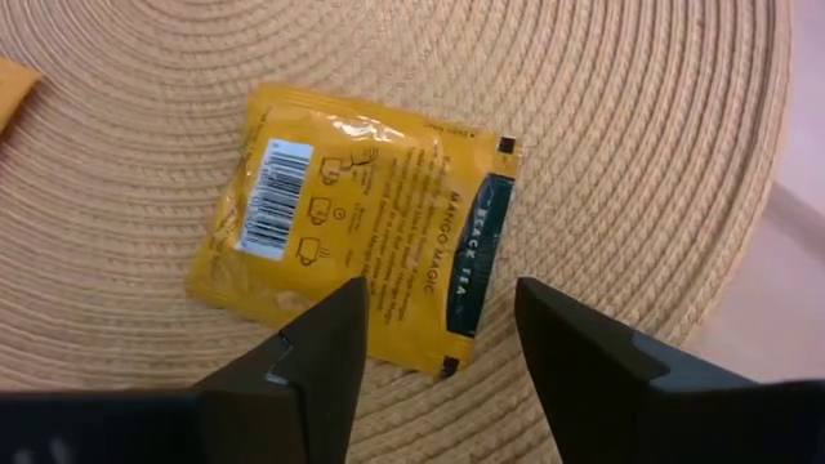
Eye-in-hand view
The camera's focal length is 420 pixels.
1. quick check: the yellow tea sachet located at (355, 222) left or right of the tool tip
left
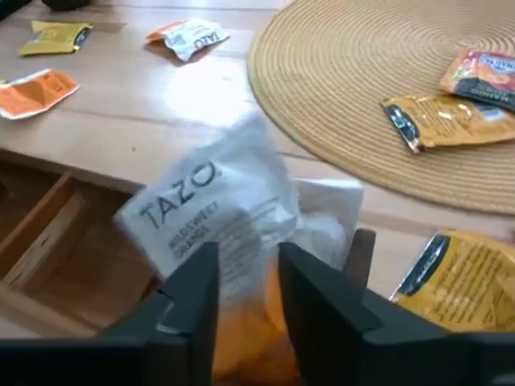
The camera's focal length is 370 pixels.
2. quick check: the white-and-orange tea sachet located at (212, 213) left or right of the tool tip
left
